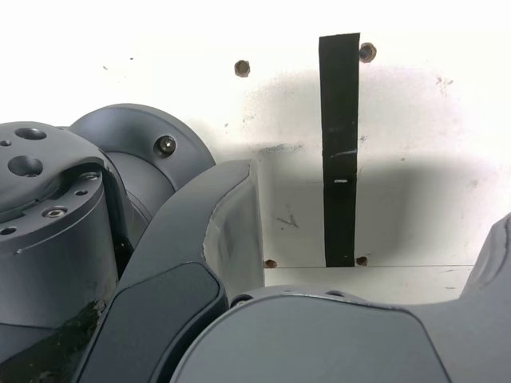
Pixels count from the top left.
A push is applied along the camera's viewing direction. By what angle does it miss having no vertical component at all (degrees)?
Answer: ~61°.
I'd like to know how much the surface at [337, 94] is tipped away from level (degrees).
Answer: ~0°.
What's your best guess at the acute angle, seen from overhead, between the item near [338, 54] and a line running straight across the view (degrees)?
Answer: ~83°.
